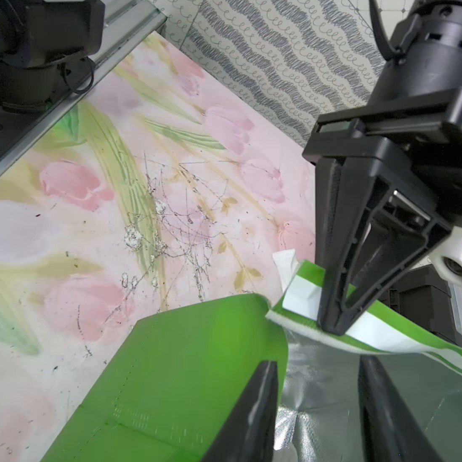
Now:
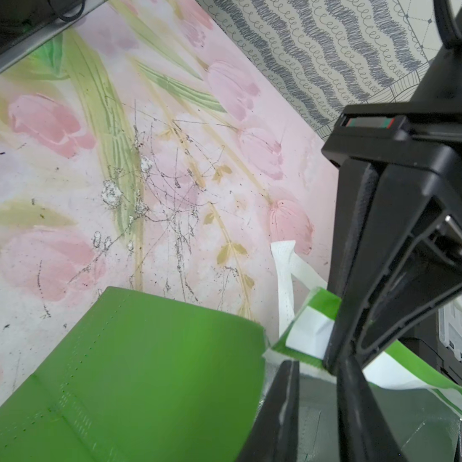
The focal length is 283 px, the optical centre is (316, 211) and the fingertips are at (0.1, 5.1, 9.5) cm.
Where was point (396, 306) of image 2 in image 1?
[374, 272]
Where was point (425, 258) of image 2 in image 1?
[393, 231]
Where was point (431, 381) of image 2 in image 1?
[423, 340]
